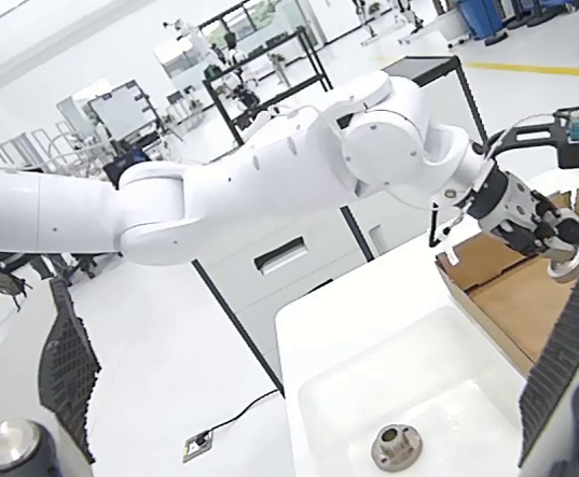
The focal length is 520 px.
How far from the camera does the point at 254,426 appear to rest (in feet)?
6.441

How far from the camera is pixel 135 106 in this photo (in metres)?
5.697

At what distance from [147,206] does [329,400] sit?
33.6cm

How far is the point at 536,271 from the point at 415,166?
1.050 ft

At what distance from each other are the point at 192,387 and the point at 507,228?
2.209 metres

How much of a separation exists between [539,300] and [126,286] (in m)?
4.329

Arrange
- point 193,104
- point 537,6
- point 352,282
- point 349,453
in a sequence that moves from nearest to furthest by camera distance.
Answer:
point 349,453, point 352,282, point 537,6, point 193,104

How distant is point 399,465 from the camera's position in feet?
1.704

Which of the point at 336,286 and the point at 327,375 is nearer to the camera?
the point at 327,375

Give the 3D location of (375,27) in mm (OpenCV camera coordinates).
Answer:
(998, -2596, 6362)

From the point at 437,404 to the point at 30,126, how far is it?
23.836 ft

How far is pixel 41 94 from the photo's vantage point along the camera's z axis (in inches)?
264.04

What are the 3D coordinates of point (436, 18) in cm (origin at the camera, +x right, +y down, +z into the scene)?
(151.8, -236.0, 547.2)

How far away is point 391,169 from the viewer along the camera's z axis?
48.8 cm

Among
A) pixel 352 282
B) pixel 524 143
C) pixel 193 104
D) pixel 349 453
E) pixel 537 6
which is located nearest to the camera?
pixel 524 143

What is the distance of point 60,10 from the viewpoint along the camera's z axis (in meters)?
6.483

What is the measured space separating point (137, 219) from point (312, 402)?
0.329 meters

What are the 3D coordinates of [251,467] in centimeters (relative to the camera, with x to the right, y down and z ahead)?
(-14.6, 79.1, 178.2)

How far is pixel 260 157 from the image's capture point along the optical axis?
53.0 cm

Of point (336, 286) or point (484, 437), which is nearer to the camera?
point (484, 437)

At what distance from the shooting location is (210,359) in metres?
2.643

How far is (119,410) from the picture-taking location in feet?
8.892

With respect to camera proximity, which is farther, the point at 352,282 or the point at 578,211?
the point at 352,282
